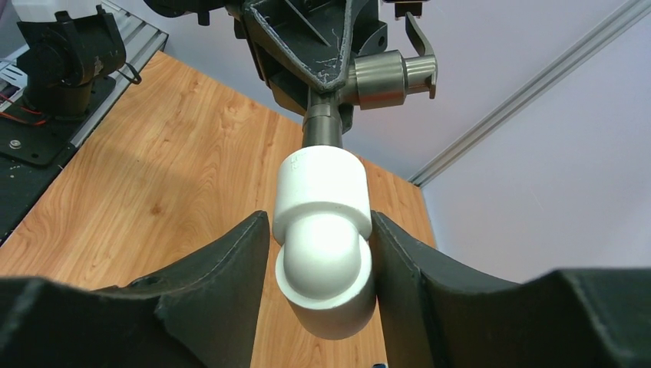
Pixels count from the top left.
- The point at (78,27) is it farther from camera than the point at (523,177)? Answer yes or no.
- No
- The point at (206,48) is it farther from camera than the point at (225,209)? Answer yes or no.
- Yes
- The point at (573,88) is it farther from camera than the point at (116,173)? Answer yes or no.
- Yes
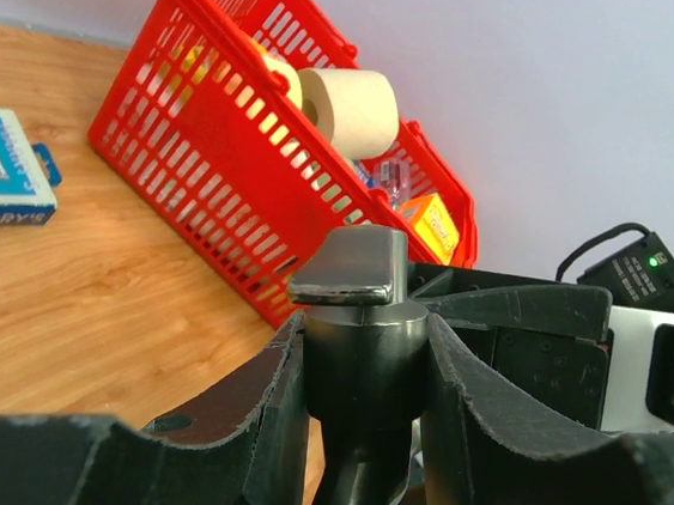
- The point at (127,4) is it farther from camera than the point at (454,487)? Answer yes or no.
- Yes
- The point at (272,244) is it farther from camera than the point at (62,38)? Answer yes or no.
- No
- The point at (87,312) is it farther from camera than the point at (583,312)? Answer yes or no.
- Yes
